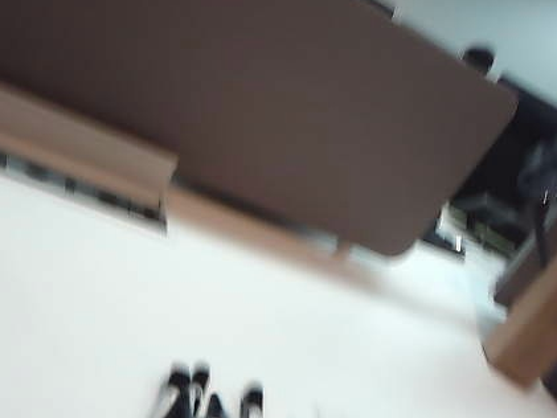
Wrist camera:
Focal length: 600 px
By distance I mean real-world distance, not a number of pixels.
Distance (the spot at pixel (23, 213), the spot at pixel (556, 262)): 69.8 cm
the spot at pixel (515, 40) camera distance: 261.1 cm
the spot at pixel (23, 213) depth: 55.3 cm
closer one (the spot at pixel (556, 262), the spot at pixel (463, 37)): The spot at pixel (556, 262)
far object the spot at pixel (146, 173) vs the spot at pixel (418, 300): The spot at pixel (418, 300)
the spot at pixel (241, 148) z distance from camera: 79.4 cm
